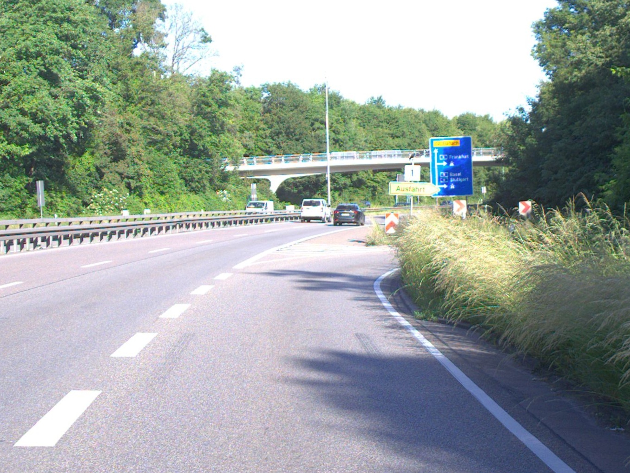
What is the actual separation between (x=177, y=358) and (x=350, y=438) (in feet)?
18.3

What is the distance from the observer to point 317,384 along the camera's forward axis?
1364 centimetres

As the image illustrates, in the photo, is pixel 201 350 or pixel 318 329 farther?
pixel 318 329

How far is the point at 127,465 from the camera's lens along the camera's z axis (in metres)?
9.28

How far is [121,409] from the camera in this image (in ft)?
38.7

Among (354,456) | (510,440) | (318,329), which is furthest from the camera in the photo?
(318,329)

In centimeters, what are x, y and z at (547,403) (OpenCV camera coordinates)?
(184, 131, 1263)

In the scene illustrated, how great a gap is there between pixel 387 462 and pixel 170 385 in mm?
4153

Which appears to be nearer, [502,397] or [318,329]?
[502,397]

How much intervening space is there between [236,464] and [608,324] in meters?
3.20

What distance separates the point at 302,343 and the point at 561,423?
261 inches

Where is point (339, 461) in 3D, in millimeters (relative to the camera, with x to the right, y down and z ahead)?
(150, 1359, 9685)

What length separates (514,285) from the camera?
50.6 ft

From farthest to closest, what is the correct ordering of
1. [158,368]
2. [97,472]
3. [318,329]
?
[318,329] → [158,368] → [97,472]

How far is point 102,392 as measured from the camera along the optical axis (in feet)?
42.1

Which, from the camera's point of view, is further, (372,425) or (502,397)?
(502,397)

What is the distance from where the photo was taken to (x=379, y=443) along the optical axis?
10.2 meters

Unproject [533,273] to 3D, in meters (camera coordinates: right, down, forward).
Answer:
(1.96, 0.33, 14.35)

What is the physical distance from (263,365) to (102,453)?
554cm

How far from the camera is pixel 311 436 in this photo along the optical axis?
35.4 ft

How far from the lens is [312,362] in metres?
15.6

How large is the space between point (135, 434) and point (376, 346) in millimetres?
7068

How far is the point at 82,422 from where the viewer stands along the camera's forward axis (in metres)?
11.1
